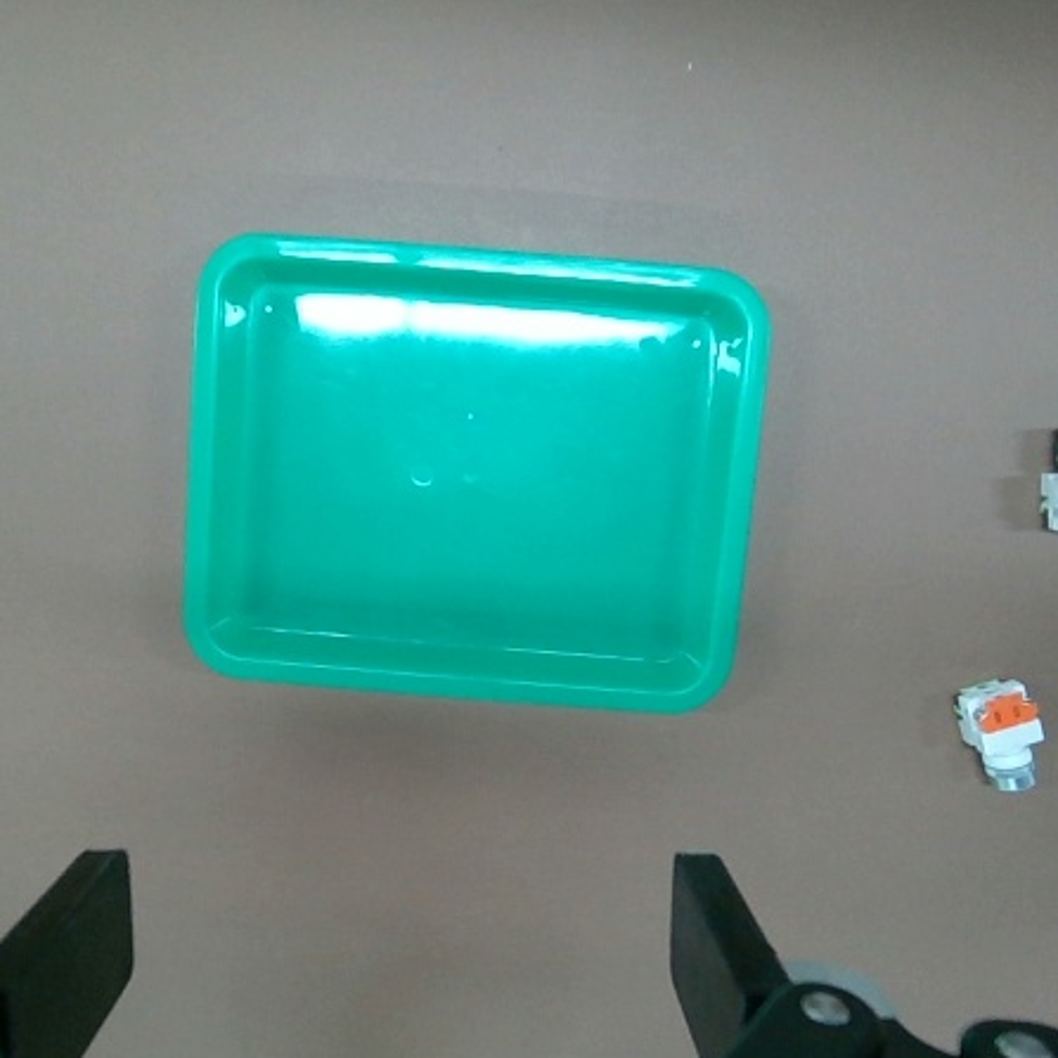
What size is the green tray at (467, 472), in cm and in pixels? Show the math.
Actual size ≈ 33.4 cm
Edges: (186, 451), (753, 496)
Size in the image = √((753 - 186)² + (496 - 451)²) = 569 px
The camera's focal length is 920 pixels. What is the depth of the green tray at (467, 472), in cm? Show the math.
Depth = focal length · actual size / size in the image = 920 · 33.4 / 569 = 54.0 cm
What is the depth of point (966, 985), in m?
0.603
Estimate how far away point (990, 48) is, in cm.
53.4
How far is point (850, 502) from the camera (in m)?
0.567
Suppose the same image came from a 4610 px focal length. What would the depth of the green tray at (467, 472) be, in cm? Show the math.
Depth = focal length · actual size / size in the image = 4610 · 33.4 / 569 = 270.6 cm
